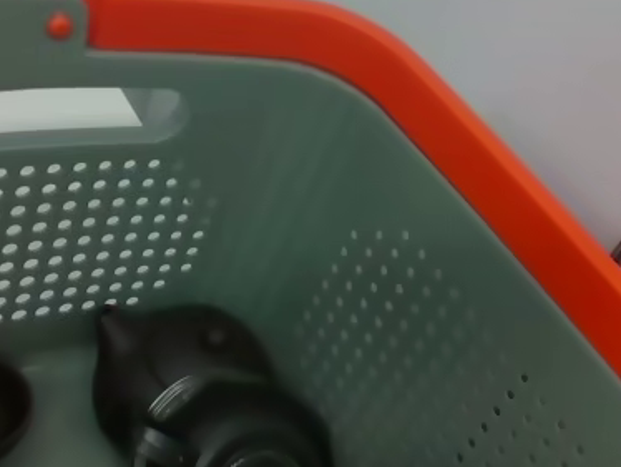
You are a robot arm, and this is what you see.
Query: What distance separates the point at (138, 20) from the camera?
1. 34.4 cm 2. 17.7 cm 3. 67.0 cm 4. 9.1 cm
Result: 1. 34.4 cm
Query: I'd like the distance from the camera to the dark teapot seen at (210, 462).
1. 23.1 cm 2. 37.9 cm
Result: 2. 37.9 cm
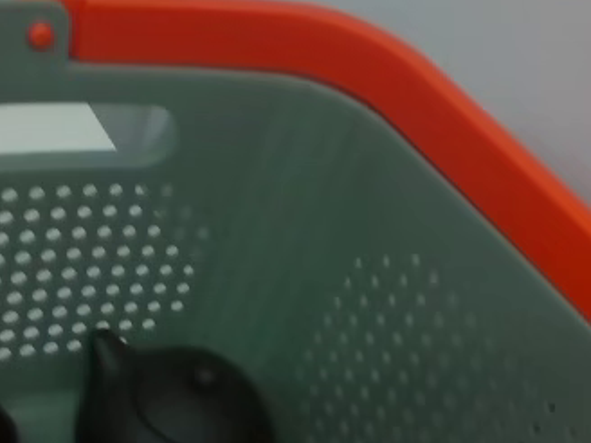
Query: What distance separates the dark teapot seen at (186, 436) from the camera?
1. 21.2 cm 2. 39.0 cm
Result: 2. 39.0 cm
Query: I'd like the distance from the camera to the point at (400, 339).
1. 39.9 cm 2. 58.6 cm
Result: 1. 39.9 cm
